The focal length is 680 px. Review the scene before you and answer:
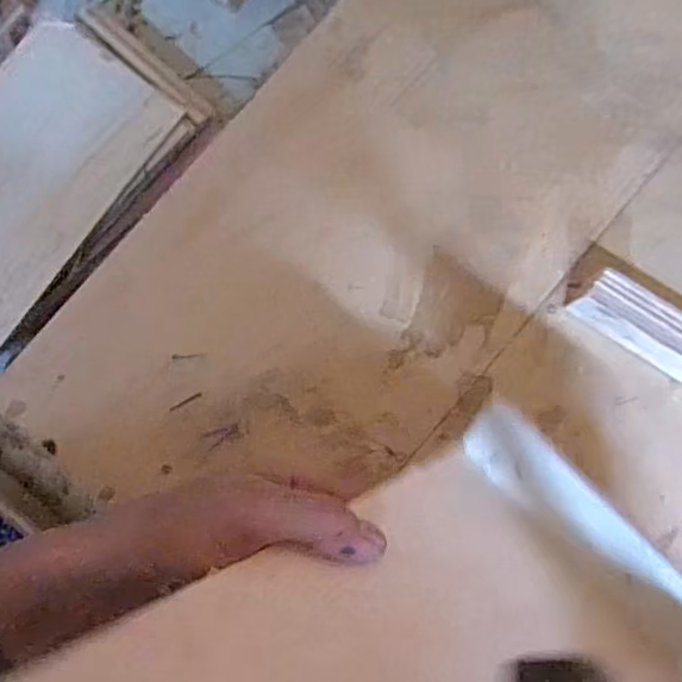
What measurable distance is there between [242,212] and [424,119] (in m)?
0.125

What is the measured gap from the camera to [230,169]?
423mm

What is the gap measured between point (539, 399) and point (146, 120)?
0.319 metres

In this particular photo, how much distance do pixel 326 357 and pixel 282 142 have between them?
13.7 cm

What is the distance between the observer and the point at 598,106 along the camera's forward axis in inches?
17.69

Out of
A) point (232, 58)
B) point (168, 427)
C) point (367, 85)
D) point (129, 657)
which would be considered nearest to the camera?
point (129, 657)

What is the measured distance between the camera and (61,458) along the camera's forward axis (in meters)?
0.377

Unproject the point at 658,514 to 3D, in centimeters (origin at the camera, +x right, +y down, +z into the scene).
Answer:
(18.2, 10.2, 40.2)

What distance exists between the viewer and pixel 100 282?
0.395 m

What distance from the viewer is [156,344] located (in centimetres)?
39.3

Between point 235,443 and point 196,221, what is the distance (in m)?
0.135

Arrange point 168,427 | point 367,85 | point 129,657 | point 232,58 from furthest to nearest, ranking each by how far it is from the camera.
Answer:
point 232,58 → point 367,85 → point 168,427 → point 129,657

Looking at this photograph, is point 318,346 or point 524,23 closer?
point 318,346

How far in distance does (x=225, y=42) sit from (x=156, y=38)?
58 mm

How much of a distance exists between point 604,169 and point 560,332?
10.5cm

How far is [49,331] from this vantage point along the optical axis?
38.5 cm

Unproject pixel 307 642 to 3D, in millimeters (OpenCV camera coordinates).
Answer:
(-11, 98, 211)

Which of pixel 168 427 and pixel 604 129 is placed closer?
pixel 168 427

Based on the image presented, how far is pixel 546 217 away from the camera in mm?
432

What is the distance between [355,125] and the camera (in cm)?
43.5

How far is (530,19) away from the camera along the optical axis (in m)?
0.456

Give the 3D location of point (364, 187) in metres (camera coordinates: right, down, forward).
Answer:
(0.013, -0.091, 0.427)

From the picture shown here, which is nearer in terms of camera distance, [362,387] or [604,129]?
[362,387]
